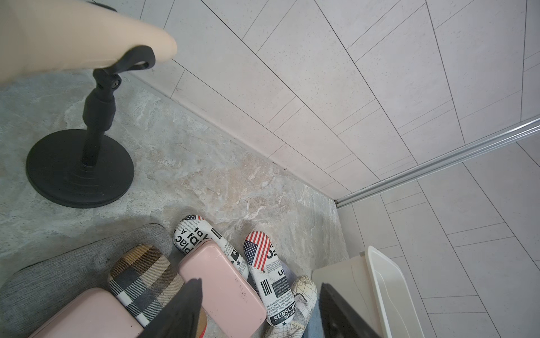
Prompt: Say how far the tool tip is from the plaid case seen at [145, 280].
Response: About 7.8 inches.

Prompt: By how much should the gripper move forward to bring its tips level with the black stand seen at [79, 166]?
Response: About 6.8 inches.

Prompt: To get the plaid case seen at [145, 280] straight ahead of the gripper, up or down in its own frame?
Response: Down.

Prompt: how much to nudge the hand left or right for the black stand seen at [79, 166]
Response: 9.8 inches to the left.

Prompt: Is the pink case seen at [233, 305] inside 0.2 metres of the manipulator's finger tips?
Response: No.

